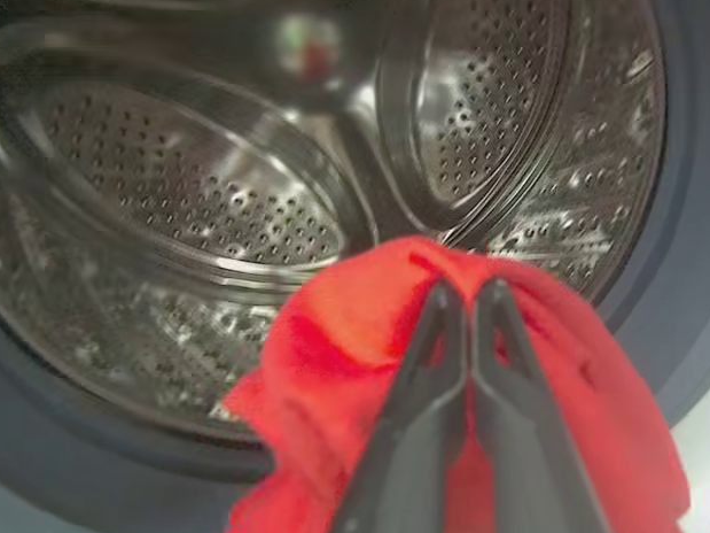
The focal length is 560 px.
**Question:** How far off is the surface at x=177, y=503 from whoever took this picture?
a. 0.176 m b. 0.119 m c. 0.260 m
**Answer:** c. 0.260 m

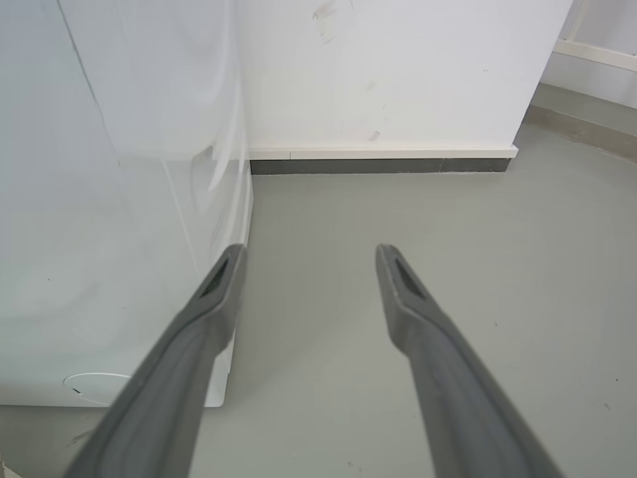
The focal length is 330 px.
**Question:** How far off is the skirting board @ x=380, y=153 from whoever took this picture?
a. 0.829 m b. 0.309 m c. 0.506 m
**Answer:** a. 0.829 m

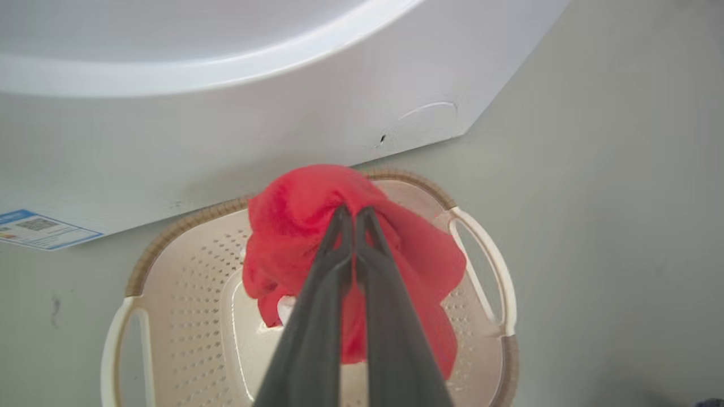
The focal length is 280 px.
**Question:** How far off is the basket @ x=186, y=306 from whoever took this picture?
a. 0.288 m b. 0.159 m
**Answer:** a. 0.288 m

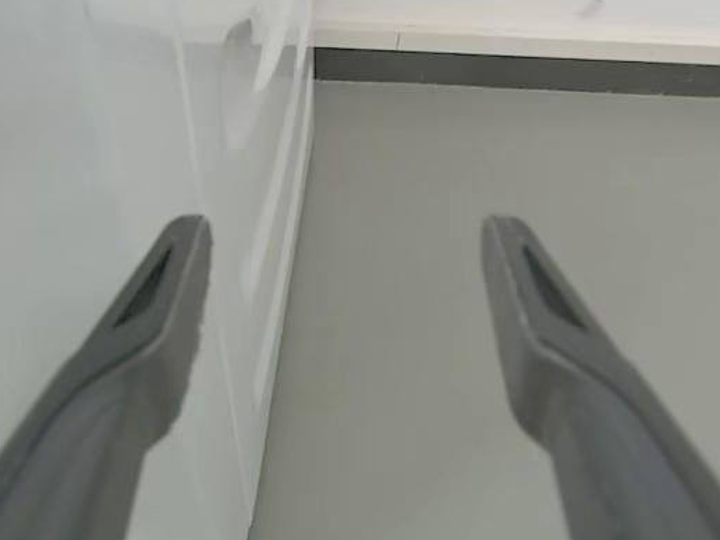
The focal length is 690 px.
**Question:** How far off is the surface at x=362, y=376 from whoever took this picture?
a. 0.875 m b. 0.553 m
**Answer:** b. 0.553 m

